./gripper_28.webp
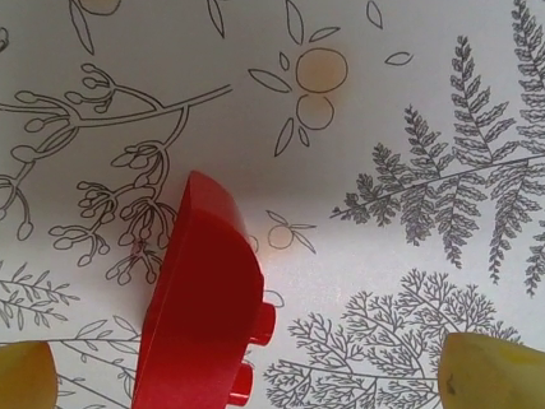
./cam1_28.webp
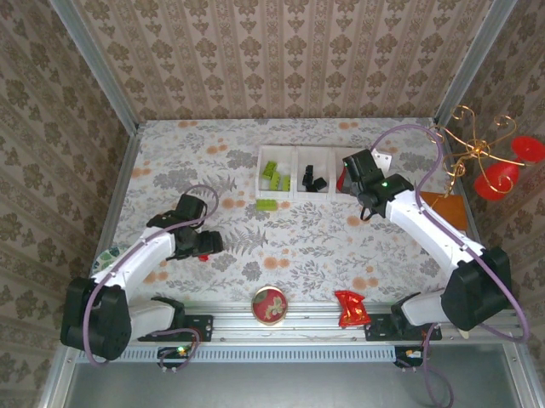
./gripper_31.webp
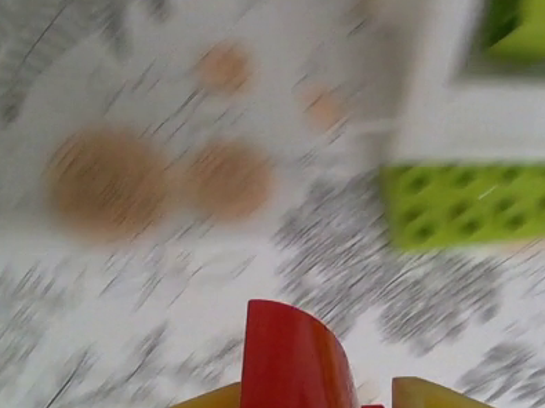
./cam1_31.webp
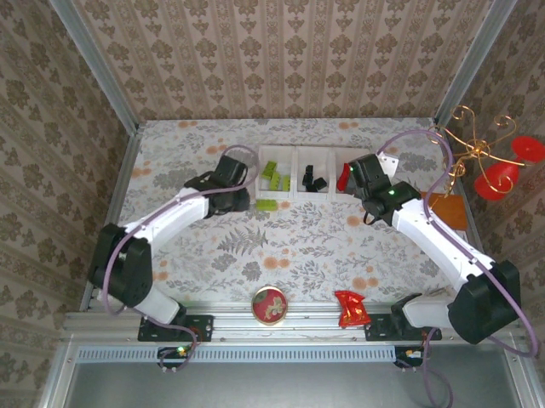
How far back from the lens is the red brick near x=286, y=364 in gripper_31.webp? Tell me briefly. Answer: Looks like 8 centimeters.
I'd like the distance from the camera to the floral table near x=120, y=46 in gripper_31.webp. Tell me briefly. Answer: 19 centimeters from the camera.
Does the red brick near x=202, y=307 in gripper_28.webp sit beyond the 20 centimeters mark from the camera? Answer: no
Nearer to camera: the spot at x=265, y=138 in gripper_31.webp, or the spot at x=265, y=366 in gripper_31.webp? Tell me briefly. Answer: The spot at x=265, y=366 in gripper_31.webp.
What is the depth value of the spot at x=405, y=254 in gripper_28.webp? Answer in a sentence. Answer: It's 14 centimeters away.
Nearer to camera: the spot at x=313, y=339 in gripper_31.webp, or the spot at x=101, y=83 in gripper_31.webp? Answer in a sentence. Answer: The spot at x=313, y=339 in gripper_31.webp is closer to the camera.
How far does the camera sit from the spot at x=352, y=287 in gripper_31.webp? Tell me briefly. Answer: Roughly 19 centimeters from the viewpoint.
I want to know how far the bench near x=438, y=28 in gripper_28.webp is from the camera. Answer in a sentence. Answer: The depth is 12 centimeters.
